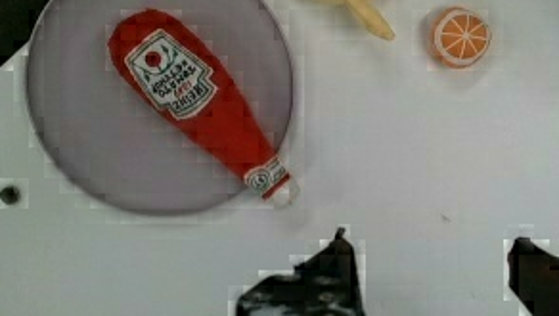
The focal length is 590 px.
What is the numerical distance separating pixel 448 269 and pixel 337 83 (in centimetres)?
20.1

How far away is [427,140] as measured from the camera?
538 mm

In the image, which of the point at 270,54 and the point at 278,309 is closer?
the point at 278,309

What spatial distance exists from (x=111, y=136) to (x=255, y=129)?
134 millimetres

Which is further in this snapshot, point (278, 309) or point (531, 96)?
point (531, 96)

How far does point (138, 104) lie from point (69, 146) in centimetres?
7.0

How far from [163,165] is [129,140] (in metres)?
0.037

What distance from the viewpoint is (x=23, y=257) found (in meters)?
0.555

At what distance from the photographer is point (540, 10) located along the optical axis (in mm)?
526

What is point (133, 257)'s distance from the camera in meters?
0.559

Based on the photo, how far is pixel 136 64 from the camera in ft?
1.633

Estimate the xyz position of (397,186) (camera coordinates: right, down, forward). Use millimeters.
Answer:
(109, 27, 539)

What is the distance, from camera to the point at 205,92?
49.8 cm

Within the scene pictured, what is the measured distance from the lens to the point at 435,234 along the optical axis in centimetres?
54.0

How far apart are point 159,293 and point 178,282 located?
0.020 m

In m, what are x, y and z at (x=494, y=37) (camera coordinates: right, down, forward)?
(0.197, -0.110, 0.529)

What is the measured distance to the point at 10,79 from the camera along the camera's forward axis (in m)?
0.549

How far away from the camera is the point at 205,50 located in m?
0.502

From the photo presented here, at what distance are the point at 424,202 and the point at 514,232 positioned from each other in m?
0.089

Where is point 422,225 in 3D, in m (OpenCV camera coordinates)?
(0.132, 0.062, 0.539)
